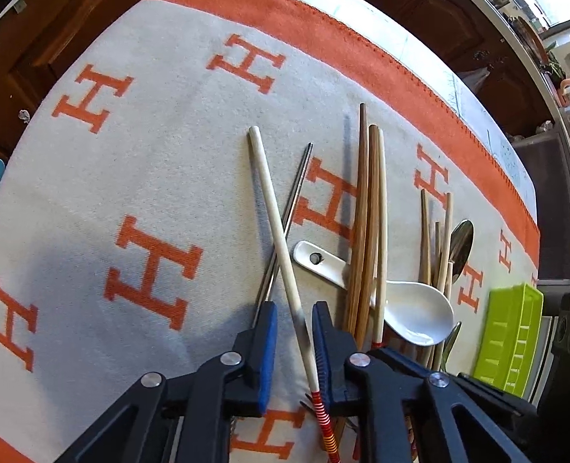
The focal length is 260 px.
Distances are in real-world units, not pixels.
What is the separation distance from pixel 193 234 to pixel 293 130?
87 millimetres

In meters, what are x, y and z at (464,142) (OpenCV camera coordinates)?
(0.199, -0.102, 0.227)

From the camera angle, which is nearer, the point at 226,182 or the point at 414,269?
the point at 226,182

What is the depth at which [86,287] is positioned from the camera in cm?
10.3

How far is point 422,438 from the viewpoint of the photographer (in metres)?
0.051

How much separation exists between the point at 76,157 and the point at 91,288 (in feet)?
0.240

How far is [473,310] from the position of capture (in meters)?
0.200

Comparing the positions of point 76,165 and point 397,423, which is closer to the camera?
point 397,423

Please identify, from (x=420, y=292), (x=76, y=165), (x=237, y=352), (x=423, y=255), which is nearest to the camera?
(x=237, y=352)

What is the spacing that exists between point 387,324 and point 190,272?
122 mm

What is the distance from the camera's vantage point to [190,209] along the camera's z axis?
0.128 m

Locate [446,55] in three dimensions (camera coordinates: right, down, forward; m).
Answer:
(0.508, -0.575, 0.569)

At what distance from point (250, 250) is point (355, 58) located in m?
0.187

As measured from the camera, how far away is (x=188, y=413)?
0.173 ft

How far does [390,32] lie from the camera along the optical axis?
0.221 m

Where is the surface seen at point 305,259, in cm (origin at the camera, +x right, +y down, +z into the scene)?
(1.1, 1.6, 14.4)

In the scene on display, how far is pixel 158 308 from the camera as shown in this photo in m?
0.115

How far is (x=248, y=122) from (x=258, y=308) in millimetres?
106

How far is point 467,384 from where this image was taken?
11.1 cm

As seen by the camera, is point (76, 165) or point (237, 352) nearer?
point (237, 352)

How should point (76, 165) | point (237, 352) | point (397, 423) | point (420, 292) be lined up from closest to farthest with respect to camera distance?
1. point (397, 423)
2. point (237, 352)
3. point (76, 165)
4. point (420, 292)

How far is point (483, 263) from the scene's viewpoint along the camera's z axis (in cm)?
21.3

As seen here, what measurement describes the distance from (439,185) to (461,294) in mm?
102
